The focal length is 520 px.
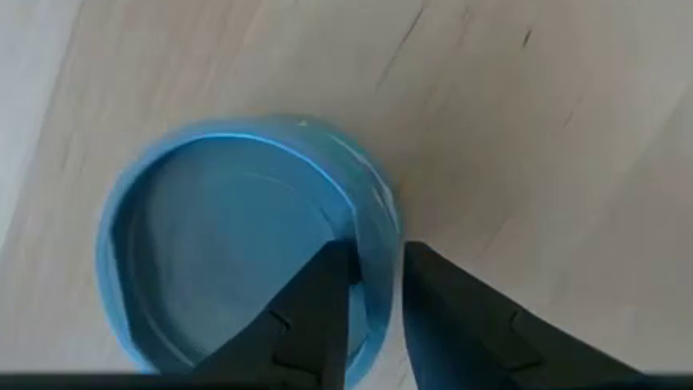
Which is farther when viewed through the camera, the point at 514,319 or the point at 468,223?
the point at 468,223

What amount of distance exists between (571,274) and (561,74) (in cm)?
4.7

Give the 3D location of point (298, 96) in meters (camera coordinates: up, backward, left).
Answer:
(0.025, -0.129, 0.012)

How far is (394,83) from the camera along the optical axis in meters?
0.124

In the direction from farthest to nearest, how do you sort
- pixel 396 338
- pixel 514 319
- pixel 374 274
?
1. pixel 396 338
2. pixel 374 274
3. pixel 514 319

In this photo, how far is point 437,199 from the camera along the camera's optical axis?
5.02 inches

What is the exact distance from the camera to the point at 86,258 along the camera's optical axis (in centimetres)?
15.0

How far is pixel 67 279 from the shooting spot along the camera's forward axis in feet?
0.502

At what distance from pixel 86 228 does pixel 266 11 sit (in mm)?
82

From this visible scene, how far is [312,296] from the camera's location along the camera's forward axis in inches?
3.15

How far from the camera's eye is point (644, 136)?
0.382 ft

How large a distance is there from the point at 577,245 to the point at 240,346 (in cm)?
9.0

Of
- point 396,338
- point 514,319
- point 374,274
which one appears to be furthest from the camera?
point 396,338

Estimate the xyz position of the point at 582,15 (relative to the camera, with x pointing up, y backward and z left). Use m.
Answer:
(0.039, -0.114, -0.051)

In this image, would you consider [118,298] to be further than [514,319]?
Yes

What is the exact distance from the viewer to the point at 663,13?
11.1 cm

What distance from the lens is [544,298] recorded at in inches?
5.01

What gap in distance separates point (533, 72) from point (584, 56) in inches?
0.43

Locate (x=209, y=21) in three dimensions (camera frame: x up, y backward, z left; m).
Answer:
(0.044, -0.130, 0.035)

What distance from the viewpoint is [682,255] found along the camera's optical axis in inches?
4.71

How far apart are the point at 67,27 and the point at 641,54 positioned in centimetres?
14.3

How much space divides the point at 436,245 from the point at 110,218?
0.080m
